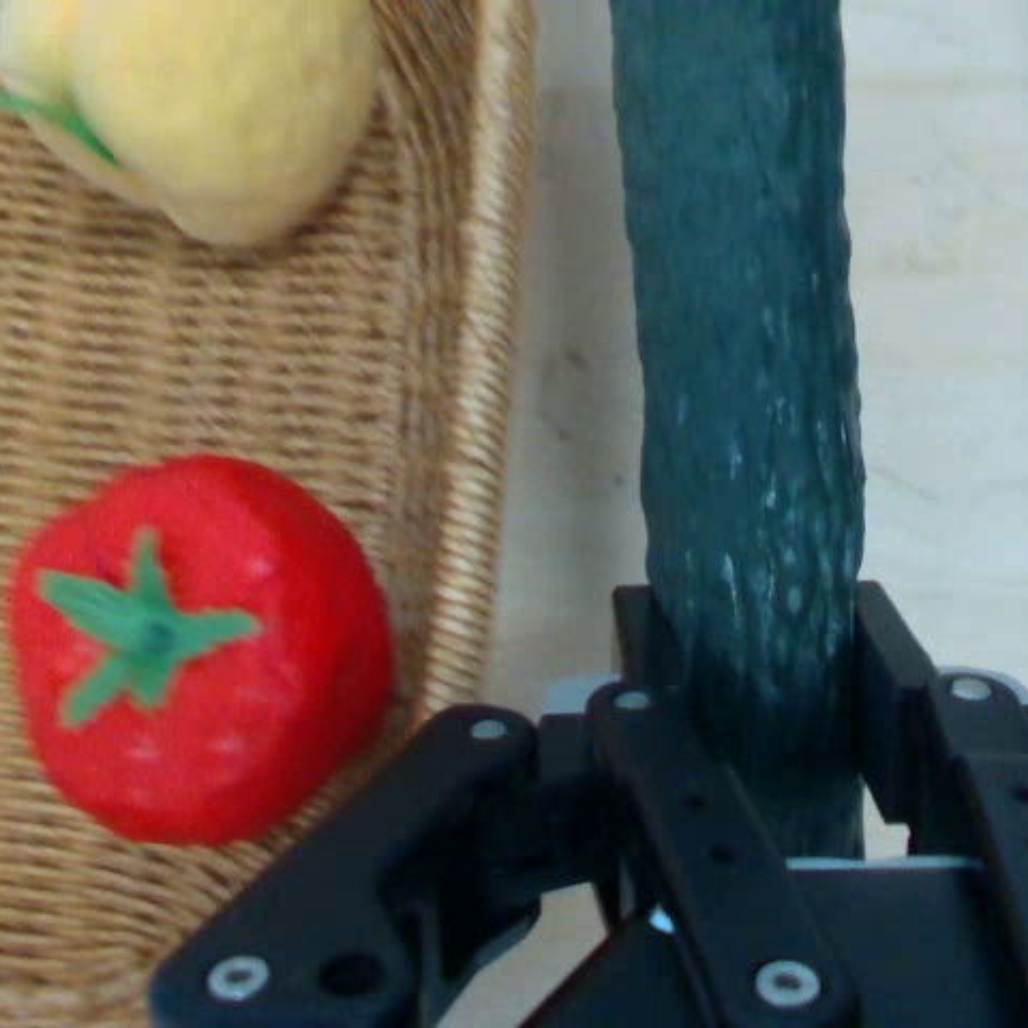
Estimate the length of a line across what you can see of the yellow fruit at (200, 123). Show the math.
Physical span ~ 7.3 cm
Edge pixels: (28, 123), (367, 123)
Span in the image = 367 - 28 = 339 px
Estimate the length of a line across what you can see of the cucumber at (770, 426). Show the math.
Physical span ~ 3.0 cm
Edge pixels: (643, 433), (859, 422)
Span in the image = sqrt((859 - 643)**2 + (433 - 422)**2) = 216 px
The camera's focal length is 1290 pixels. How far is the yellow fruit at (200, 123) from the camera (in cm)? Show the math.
Distance from the camera = focal length * physical span / span in the image = 1290 * 7.3 / 339 = 27.8 cm
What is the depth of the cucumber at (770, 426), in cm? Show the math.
Distance from the camera = focal length * physical span / span in the image = 1290 * 3.0 / 216 = 17.9 cm
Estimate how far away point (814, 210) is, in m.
0.178
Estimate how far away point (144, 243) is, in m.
0.341
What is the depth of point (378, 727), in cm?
29.6
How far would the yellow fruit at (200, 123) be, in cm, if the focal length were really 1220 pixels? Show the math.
Distance from the camera = focal length * physical span / span in the image = 1220 * 7.3 / 339 = 26.3 cm
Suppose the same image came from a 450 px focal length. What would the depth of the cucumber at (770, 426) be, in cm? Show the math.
Distance from the camera = focal length * physical span / span in the image = 450 * 3.0 / 216 = 6.2 cm
